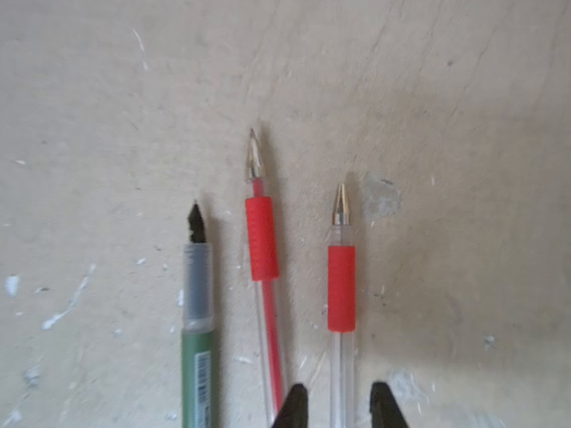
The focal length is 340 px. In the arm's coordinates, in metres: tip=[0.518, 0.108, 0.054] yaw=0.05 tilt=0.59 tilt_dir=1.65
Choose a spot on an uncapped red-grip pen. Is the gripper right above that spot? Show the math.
Uncapped red-grip pen: pixel (341, 288)
Spot straight below the gripper: (338, 367)
Offset right in the image ~ 0.001 m
Offset up in the image ~ 0.029 m
Image right, in the arm's axes = (cos(yaw), sin(yaw)) = (cos(0.05), sin(0.05)) = (0.999, 0.050)
Image up, in the arm's axes = (-sin(yaw), cos(yaw)) = (-0.050, 0.999)
Move = offset right * image right + offset up * image up = 0.001 * (0.999, 0.050) + 0.029 * (-0.050, 0.999) = (0.000, 0.029) m
Goal = tip + move = (0.518, 0.108) + (0.000, 0.029) = (0.518, 0.137) m
Length of the move = sqrt(0.000**2 + 0.029**2) = 0.029 m
Lined up (within 0.02 m)? 0.029 >= 0.02, so no
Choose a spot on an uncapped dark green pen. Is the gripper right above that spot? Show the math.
Uncapped dark green pen: pixel (196, 381)
Spot straight below the gripper: (338, 367)
Offset right in the image ~ -0.050 m
Offset up in the image ~ -0.002 m
Image right, in the arm's axes = (cos(yaw), sin(yaw)) = (cos(0.05), sin(0.05)) = (0.999, 0.050)
Image up, in the arm's axes = (-sin(yaw), cos(yaw)) = (-0.050, 0.999)
Move = offset right * image right + offset up * image up = -0.050 * (0.999, 0.050) + (-0.002) * (-0.050, 0.999) = (-0.050, -0.004) m
Goal = tip + move = (0.518, 0.108) + (-0.050, -0.004) = (0.468, 0.104) m
Length of the move = sqrt((-0.050)**2 + (-0.004)**2) = 0.050 m
Lined up (within 0.02 m)? 0.050 >= 0.02, so no
